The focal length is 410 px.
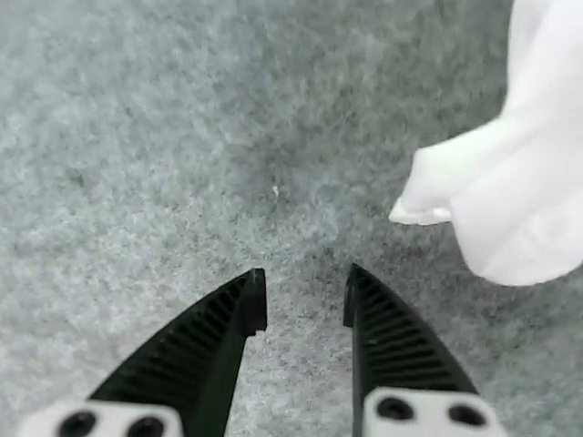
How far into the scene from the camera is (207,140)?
0.14 meters

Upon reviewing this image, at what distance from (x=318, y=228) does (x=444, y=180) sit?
0.04 metres

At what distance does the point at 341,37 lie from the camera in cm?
12.6

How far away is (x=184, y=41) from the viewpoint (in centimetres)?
12.7

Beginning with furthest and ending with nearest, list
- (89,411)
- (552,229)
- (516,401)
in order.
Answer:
1. (516,401)
2. (552,229)
3. (89,411)

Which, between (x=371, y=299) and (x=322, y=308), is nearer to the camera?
(x=371, y=299)

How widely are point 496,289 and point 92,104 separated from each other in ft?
0.50

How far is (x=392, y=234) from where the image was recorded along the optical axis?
0.14 m

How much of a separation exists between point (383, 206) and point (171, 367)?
86mm

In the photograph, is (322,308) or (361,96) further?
(322,308)

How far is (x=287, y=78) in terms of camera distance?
0.426 ft

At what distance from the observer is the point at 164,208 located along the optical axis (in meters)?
0.14

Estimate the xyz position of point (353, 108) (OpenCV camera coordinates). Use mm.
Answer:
(23, -34, 132)

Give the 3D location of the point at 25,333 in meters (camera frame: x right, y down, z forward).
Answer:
(-0.096, 0.045, 0.157)

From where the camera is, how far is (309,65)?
5.07 inches

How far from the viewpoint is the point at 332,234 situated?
0.474 feet

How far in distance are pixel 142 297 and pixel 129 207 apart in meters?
0.03
